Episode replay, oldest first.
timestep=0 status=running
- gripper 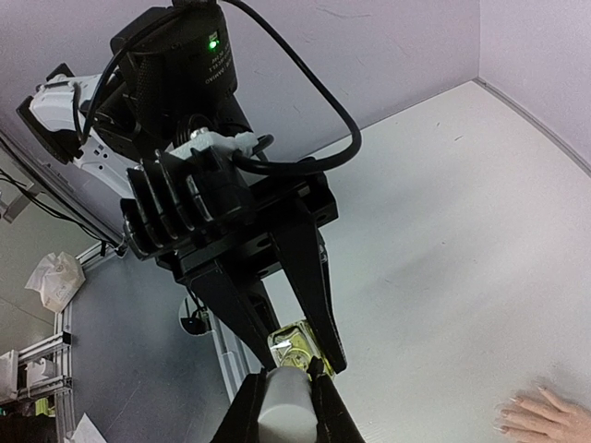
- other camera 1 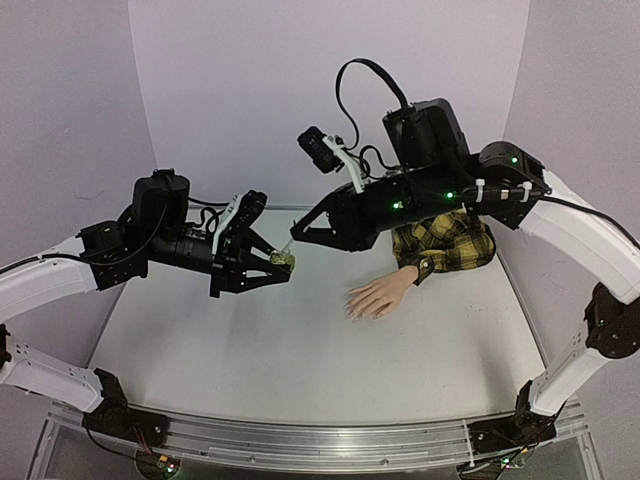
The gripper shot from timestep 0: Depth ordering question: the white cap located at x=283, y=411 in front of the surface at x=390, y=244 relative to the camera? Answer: yep
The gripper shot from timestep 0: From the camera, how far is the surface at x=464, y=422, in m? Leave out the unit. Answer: 0.333
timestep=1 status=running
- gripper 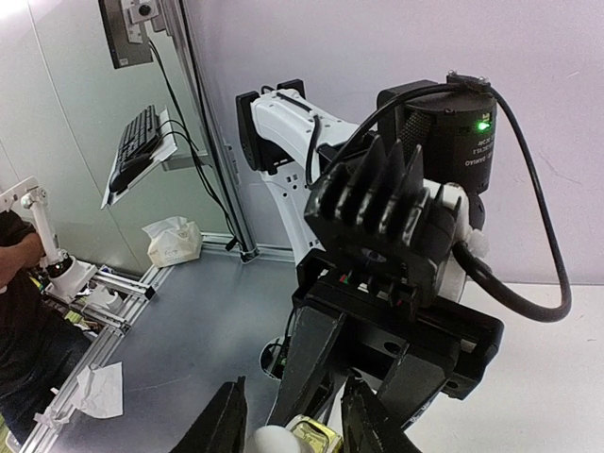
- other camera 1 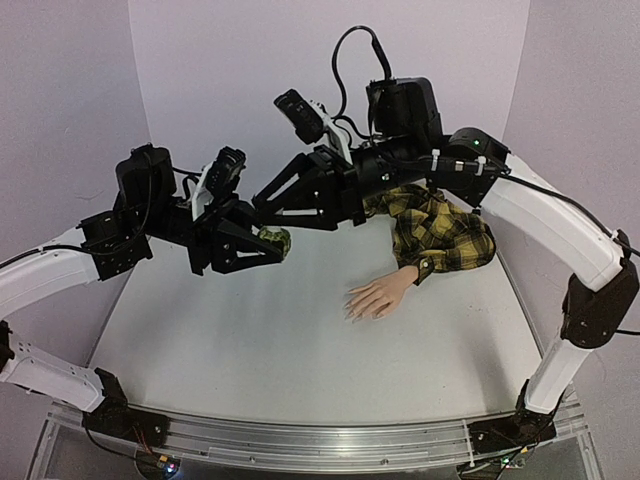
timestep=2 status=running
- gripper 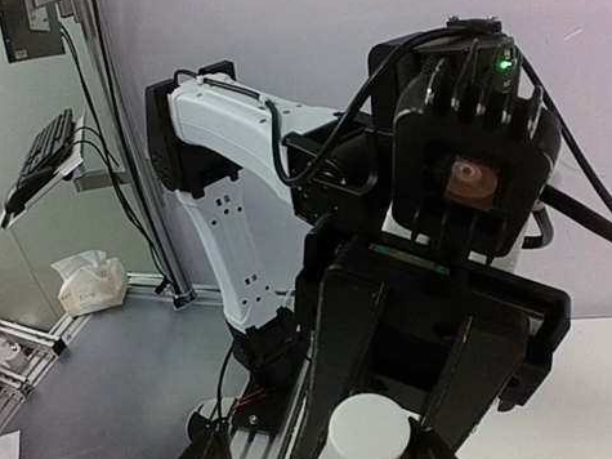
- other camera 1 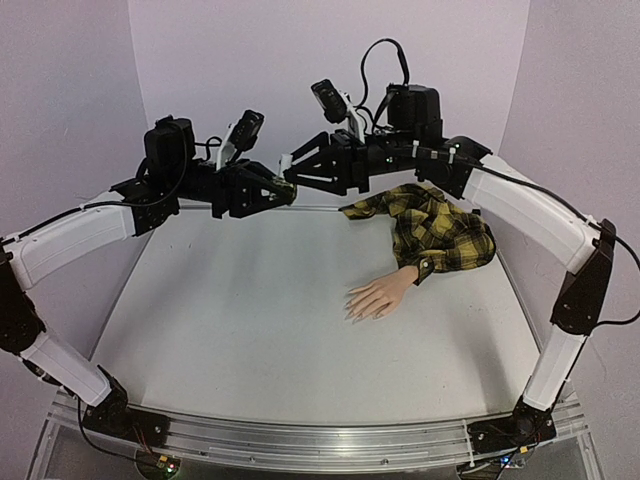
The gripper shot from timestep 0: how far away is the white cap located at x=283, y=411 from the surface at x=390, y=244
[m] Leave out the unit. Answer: 0.494
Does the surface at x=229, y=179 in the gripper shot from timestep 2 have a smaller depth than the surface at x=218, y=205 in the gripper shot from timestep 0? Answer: nope
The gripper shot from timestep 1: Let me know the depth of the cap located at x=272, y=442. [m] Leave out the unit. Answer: 0.074
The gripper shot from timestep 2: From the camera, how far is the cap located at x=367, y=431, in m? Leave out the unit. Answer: 0.081
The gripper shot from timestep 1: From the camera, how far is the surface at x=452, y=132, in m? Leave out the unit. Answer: 0.136
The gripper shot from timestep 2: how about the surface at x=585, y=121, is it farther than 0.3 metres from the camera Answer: yep
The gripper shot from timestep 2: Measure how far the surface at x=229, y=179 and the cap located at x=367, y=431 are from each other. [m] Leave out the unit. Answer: 0.421
